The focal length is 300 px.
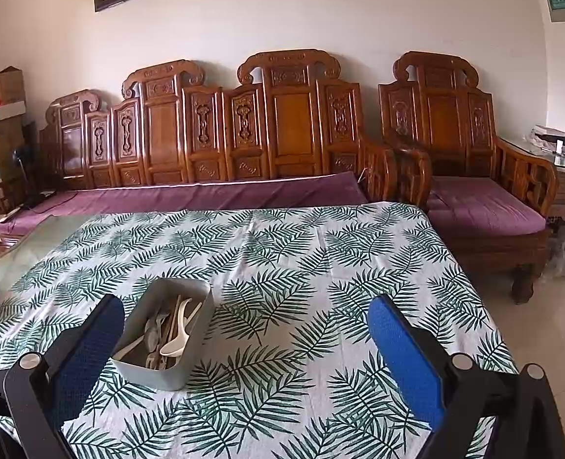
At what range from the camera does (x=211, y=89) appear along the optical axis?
1.419m

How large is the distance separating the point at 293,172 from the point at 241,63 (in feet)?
2.109

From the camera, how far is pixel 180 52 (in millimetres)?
1372

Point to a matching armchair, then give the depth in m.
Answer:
[478,202], 1.057 m

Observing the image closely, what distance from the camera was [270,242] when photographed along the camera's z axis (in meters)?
0.740

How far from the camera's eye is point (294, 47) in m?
1.340

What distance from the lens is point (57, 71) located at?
1398mm

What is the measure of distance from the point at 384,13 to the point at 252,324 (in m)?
1.572

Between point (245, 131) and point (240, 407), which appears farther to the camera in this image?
point (245, 131)

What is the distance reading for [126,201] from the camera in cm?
135.1

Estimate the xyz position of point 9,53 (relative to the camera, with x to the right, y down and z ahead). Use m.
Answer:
(-2.085, -1.377, 1.298)

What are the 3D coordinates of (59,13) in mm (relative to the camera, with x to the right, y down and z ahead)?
(-1449, -1460, 1208)

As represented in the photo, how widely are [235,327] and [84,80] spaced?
1859 mm

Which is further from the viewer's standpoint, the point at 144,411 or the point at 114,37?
the point at 114,37

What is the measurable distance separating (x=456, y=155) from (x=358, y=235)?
104.9 cm

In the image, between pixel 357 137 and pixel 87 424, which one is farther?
pixel 357 137

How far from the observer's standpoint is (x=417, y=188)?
985 millimetres

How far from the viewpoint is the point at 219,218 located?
2.869ft
